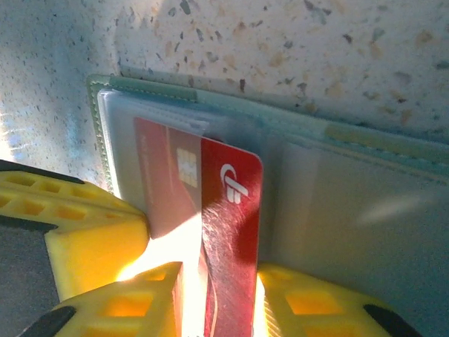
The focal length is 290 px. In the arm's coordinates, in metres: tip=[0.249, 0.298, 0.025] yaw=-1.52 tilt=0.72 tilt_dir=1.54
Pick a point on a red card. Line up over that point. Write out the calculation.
Red card: pixel (229, 208)
Where the gripper would land: (217, 275)
Gap right in the picture ≈ 0.005 m
Gap up in the picture ≈ 0.027 m
Picture right, in the arm's axes = (cos(yaw), sin(yaw)) = (cos(-1.52), sin(-1.52)) = (0.051, -0.999)
Picture up, in the arm's axes = (-sin(yaw), cos(yaw)) = (0.999, 0.051)
Move = gap right · picture right + gap up · picture up = 0.005 · (0.051, -0.999) + 0.027 · (0.999, 0.051) = (0.027, -0.004) m
Goal = tip + move = (0.249, 0.298) + (0.027, -0.004) = (0.276, 0.294) m
Length of the move = √(0.027² + (-0.004)²) = 0.027 m
Lined up already (within 0.02 m)? 0.027 ≥ 0.02, so no
